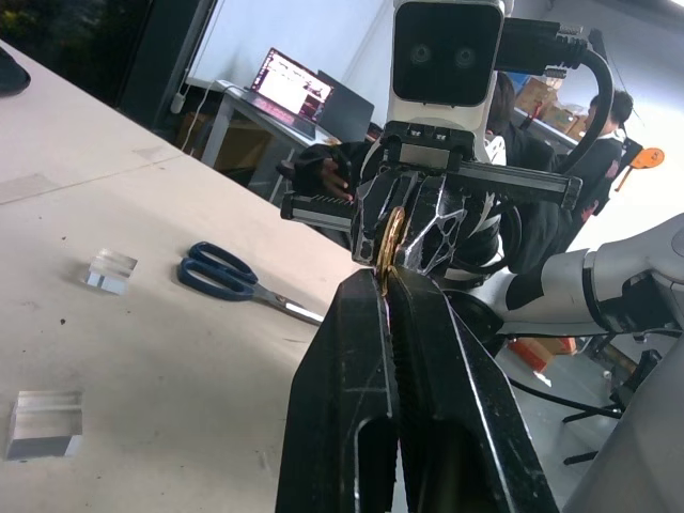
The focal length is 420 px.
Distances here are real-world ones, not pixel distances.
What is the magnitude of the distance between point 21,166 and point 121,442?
31.5cm

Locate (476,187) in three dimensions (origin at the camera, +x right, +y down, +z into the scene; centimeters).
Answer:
(5.2, -2.8, 16.6)

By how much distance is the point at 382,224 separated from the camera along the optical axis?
0.133 meters

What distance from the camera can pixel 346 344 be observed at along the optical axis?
66mm

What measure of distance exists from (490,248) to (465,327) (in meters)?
0.227

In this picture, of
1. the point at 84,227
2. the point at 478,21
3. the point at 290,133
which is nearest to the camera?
the point at 478,21

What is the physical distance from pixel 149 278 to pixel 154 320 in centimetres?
5.4

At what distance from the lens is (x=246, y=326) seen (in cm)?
38.3

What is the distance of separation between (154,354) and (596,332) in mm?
331

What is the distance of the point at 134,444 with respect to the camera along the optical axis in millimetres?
239

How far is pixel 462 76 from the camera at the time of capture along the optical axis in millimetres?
159

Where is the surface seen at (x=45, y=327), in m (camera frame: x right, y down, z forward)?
(-0.193, 0.045, 0.271)

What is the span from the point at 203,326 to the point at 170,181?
27.3 centimetres

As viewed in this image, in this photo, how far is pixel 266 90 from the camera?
161.6 cm

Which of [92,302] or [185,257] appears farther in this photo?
[185,257]

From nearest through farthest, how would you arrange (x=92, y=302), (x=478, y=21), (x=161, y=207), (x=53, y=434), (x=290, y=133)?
1. (x=478, y=21)
2. (x=53, y=434)
3. (x=92, y=302)
4. (x=161, y=207)
5. (x=290, y=133)

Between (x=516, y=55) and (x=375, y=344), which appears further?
(x=516, y=55)

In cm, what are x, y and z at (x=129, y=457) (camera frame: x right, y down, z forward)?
(-11.8, 11.1, 23.1)

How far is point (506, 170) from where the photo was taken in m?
0.173

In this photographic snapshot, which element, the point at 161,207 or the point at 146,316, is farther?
the point at 161,207

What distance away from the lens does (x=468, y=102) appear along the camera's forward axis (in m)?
0.164

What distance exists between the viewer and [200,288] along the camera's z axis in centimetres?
38.8

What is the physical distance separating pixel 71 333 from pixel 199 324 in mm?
96
